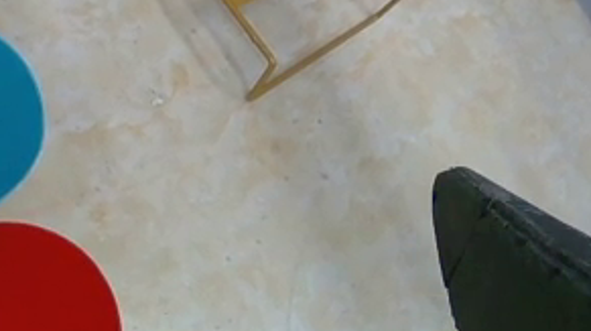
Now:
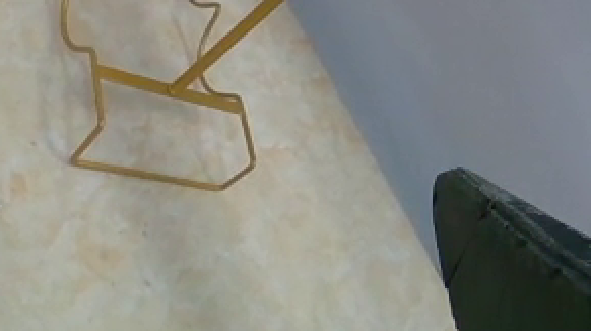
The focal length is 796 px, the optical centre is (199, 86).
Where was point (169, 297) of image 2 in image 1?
[349, 189]
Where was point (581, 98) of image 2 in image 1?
out of view
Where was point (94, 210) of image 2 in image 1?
[263, 99]
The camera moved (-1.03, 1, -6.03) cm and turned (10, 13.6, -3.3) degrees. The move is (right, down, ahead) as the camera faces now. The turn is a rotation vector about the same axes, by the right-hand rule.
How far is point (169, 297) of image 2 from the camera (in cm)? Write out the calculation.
Match in image 1: (349, 189)
Lens distortion: small
Without the rotation = (349, 189) rotated by (-10, -13.6, 3.3) degrees = (150, 336)
Shift in y = 336 − 297 = 39 px
Pixels from centre = 336 − 86 = 250 px
Depth = (focal length × move down − pixels from centre × move ahead) ÷ shift = (796 × 1 − 250 × (-6.03)) ÷ 39 = (796 − (-1507.5)) ÷ 39 = 2303.5 ÷ 39 = 59.1 cm
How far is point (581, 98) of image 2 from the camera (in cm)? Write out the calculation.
Match in image 1: out of view, so can't triangulate
Depth by eye ≈ 75.9 cm
